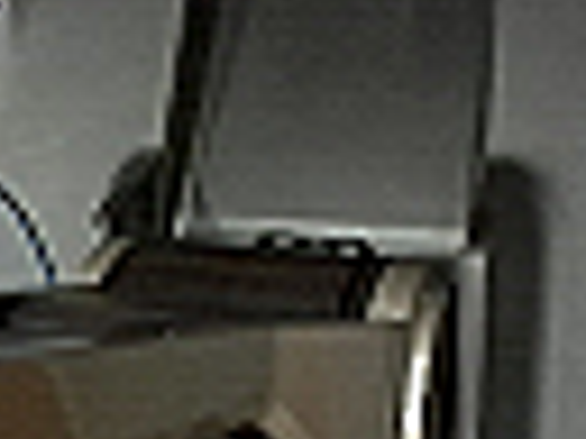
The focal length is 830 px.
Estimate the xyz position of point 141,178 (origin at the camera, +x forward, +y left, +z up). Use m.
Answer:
(0.501, 0.092, 0.025)

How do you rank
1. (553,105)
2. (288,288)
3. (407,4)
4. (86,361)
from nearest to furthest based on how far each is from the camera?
1. (86,361)
2. (288,288)
3. (553,105)
4. (407,4)

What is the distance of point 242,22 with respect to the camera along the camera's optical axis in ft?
1.737

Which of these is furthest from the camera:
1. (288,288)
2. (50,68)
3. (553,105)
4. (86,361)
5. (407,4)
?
(50,68)

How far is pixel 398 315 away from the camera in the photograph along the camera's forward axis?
13.49 inches

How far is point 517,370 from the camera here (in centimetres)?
39.1

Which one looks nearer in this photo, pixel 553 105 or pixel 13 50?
pixel 553 105

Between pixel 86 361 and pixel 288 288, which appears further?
pixel 288 288

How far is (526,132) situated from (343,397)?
18.0 cm

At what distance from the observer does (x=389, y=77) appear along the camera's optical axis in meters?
0.476

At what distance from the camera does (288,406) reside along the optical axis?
27.1cm

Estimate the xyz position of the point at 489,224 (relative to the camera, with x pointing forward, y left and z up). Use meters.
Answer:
(0.406, -0.094, -0.002)

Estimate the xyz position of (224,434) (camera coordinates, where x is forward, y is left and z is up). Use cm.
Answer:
(24.9, 2.1, -6.4)

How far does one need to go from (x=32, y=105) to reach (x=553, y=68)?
33.2 centimetres

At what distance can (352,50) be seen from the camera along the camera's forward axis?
1.616 feet

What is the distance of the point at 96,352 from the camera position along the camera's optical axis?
0.635ft

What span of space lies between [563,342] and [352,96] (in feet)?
0.604

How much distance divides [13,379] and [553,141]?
12.07 inches

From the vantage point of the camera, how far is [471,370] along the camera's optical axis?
0.392 meters

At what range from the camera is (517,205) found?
1.326ft

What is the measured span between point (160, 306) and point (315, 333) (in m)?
0.063

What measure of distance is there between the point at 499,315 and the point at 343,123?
5.88 inches

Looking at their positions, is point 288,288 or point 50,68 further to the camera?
point 50,68
